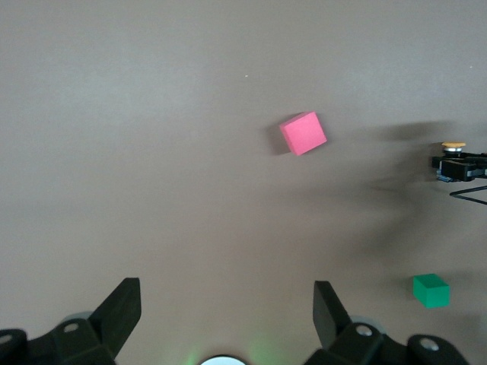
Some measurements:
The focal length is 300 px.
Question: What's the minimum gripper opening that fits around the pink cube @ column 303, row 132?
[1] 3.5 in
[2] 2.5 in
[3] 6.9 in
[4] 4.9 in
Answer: [2] 2.5 in

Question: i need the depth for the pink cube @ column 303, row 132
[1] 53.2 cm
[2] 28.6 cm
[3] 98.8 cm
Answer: [1] 53.2 cm

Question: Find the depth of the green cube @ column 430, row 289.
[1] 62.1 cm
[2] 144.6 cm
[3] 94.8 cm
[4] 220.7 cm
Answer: [1] 62.1 cm

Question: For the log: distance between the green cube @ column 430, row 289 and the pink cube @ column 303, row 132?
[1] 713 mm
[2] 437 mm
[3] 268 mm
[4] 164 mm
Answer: [2] 437 mm

